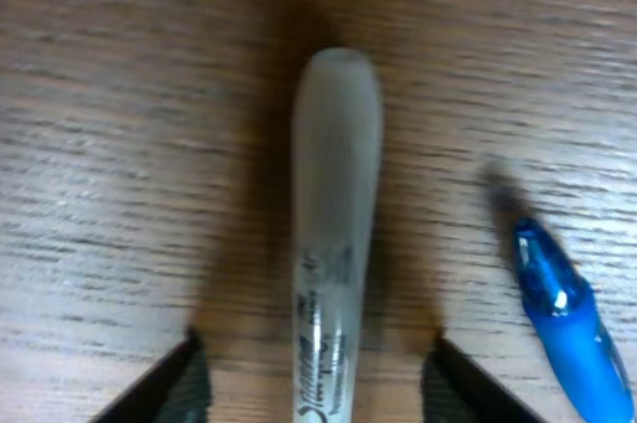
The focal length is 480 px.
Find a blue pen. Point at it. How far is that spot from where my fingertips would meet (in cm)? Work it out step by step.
Where the fingertips would meet: at (320, 364), depth ≈ 9.5 cm
Blue pen: at (561, 309), depth ≈ 7.7 cm
Forward = object depth - fingertip depth = 7.7 - 9.5 = -1.8 cm
Right of the fingertips ≈ 3.9 cm
Down from the fingertips ≈ -1.5 cm
Straight-line distance = sqrt(forward^2 + right^2 + down^2) = sqrt((-1.8)^2 + 3.9^2 + (-1.5)^2) = 4.5 cm
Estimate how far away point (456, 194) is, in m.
0.073
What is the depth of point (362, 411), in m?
0.110
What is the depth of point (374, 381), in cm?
10.3
